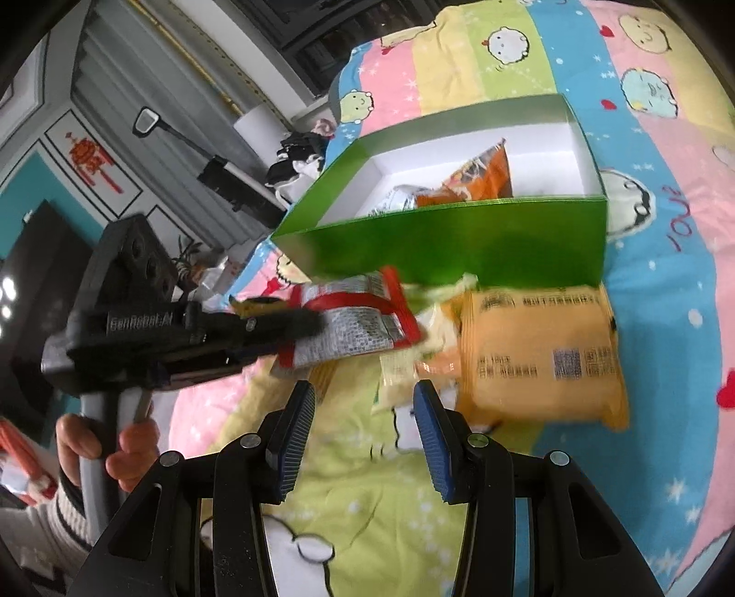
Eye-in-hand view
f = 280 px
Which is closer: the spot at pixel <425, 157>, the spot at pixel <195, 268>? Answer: the spot at pixel <425, 157>
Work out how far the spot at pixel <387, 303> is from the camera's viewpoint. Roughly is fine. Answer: roughly 167 mm
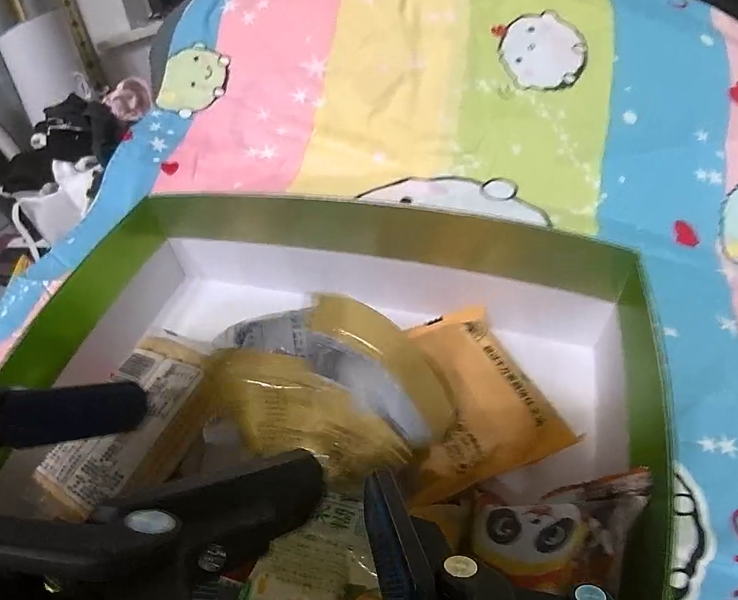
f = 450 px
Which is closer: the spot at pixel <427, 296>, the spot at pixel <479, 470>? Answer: the spot at pixel <479, 470>
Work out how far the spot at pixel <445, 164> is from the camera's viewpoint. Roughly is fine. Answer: roughly 352 mm
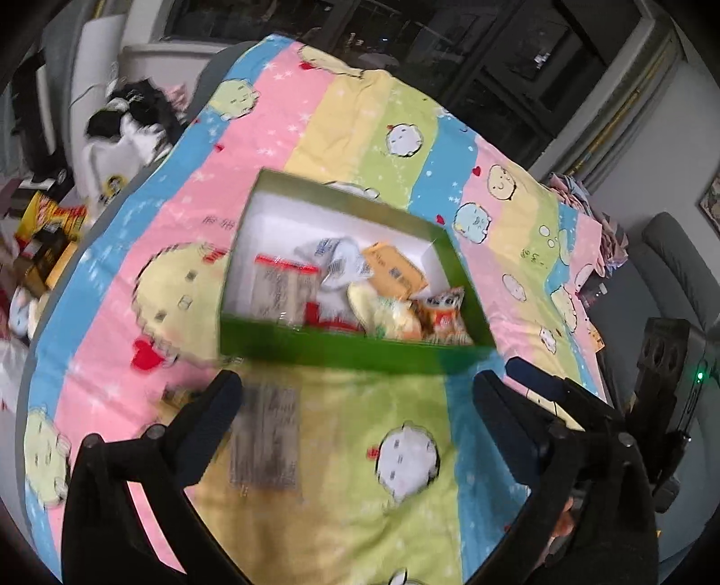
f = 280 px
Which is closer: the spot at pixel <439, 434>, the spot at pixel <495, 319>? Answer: the spot at pixel <439, 434>
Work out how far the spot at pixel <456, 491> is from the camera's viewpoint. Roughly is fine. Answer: roughly 217 mm
